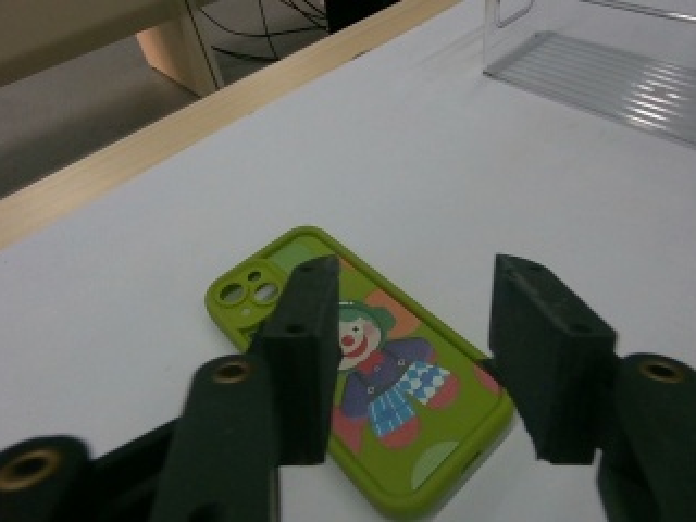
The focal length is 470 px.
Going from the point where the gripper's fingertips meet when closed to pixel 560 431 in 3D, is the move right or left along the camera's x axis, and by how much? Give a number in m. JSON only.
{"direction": "right", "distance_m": 0.017}

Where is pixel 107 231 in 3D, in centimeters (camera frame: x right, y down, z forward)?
(-15.3, -1.9, 31.2)

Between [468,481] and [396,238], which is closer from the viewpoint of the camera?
[468,481]

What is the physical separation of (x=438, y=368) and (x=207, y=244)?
16.2 cm

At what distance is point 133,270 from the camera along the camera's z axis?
28.4cm

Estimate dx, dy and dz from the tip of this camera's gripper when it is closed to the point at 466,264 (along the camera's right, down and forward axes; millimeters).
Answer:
(48, -6, 141)

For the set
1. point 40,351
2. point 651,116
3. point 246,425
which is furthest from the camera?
point 651,116

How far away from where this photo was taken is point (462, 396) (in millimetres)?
193

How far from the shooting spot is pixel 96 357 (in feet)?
0.805

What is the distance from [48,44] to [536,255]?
154.3 centimetres

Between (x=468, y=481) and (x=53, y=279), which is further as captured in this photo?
(x=53, y=279)

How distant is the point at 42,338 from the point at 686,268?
0.339 m

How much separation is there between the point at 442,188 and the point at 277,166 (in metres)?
0.118

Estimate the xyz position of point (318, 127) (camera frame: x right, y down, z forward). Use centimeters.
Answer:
(-2.2, -10.2, 36.2)

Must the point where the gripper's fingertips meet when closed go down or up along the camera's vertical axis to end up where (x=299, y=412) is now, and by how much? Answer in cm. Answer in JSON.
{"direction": "down", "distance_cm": 1.7}

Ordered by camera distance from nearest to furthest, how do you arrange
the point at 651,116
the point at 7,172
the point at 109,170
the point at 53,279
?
the point at 53,279
the point at 651,116
the point at 109,170
the point at 7,172

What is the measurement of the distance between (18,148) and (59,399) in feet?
6.148

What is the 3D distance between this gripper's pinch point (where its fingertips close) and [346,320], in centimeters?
11.7

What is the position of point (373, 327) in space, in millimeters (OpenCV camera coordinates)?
(12, 31, 222)

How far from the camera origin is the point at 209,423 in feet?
0.203

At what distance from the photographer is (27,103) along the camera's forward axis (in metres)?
1.970

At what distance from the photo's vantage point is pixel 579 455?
0.246 feet

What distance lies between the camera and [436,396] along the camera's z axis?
0.640 feet

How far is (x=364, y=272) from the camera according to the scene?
0.799 ft

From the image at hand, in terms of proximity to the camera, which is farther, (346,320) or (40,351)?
(40,351)

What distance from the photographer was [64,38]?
1358 mm
